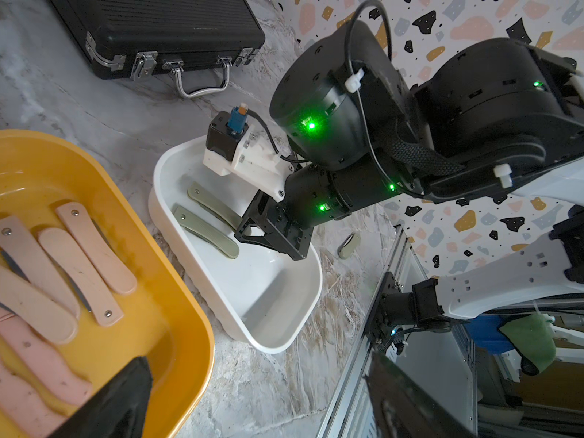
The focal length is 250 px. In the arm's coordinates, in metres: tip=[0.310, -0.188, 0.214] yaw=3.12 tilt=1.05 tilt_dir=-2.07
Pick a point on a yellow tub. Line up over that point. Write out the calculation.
Yellow tub: at (14, 172)
Where the gripper would land: (133, 353)
Offset right in the image ≈ -0.123 m
Offset up in the image ≈ 0.131 m
Image right, in the arm's axes = (cos(yaw), sin(yaw)) = (cos(3.12), sin(3.12)) = (-1.000, 0.022)
Image up, in the arm's axes = (-sin(yaw), cos(yaw)) = (-0.022, -1.000)
Move = offset right × image right + offset up × image up = -0.123 × (-1.000, 0.022) + 0.131 × (-0.022, -1.000) = (0.120, -0.134) m
Target = tip + move = (0.310, -0.188) + (0.120, -0.134) = (0.430, -0.322) m
Distance to move = √(0.120² + (-0.134)²) = 0.180 m
Lined up already (within 0.02 m)? 0.180 ≥ 0.02, so no
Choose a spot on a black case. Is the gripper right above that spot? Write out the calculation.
Black case: at (196, 32)
Where the gripper would land: (133, 353)
Offset right in the image ≈ -0.007 m (measured parallel to the ground, though from here the point appears right of the landing spot)
Offset up in the image ≈ 0.360 m
Image right, in the arm's axes = (cos(yaw), sin(yaw)) = (cos(3.12), sin(3.12)) = (-1.000, 0.022)
Image up, in the arm's axes = (-sin(yaw), cos(yaw)) = (-0.022, -1.000)
Move = offset right × image right + offset up × image up = -0.007 × (-1.000, 0.022) + 0.360 × (-0.022, -1.000) = (-0.001, -0.360) m
Target = tip + move = (0.310, -0.188) + (-0.001, -0.360) = (0.309, -0.548) m
Distance to move = √((-0.001)² + (-0.360)²) = 0.360 m
Lined up (within 0.02 m)? 0.360 ≥ 0.02, so no
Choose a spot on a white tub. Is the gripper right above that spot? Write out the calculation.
White tub: at (260, 291)
Where the gripper would land: (133, 353)
Offset right in the image ≈ 0.153 m
Offset up in the image ≈ 0.071 m
Image right, in the arm's axes = (cos(yaw), sin(yaw)) = (cos(3.12), sin(3.12)) = (-1.000, 0.022)
Image up, in the arm's axes = (-sin(yaw), cos(yaw)) = (-0.022, -1.000)
Move = offset right × image right + offset up × image up = 0.153 × (-1.000, 0.022) + 0.071 × (-0.022, -1.000) = (-0.155, -0.068) m
Target = tip + move = (0.310, -0.188) + (-0.155, -0.068) = (0.155, -0.256) m
Distance to move = √((-0.155)² + (-0.068)²) = 0.169 m
Lined up (within 0.02 m)? 0.169 ≥ 0.02, so no
